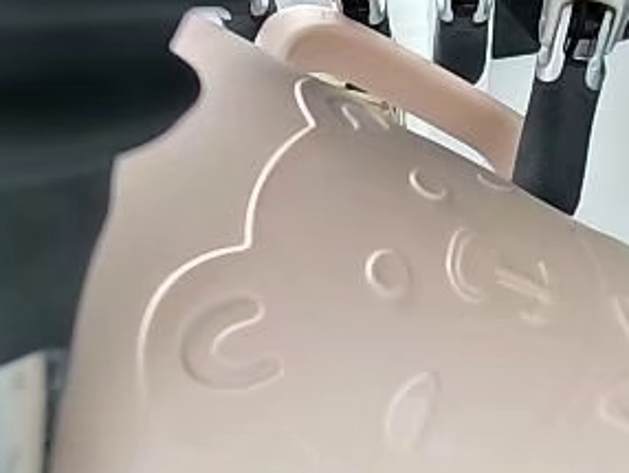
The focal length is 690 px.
3D distance between point (298, 267) and point (183, 93):
1.4 inches.
camera-nearest of point (330, 126) and point (45, 344):
Point (45, 344).
nearer to lens (point (621, 469) / point (183, 93)):
Point (183, 93).
